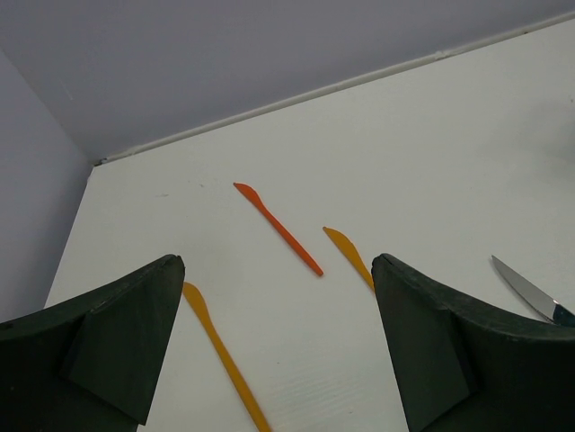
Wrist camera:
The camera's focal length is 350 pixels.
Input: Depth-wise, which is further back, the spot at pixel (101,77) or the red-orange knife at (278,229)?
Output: The spot at pixel (101,77)
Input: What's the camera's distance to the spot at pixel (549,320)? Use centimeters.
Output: 25.1 centimeters
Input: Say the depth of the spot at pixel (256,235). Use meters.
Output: 0.376 meters
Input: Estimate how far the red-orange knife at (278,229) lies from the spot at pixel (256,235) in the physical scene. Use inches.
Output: 1.0 inches
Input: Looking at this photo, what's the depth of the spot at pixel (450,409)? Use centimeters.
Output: 7.8 centimeters
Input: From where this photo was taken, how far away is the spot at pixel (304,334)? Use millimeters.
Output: 287 millimeters
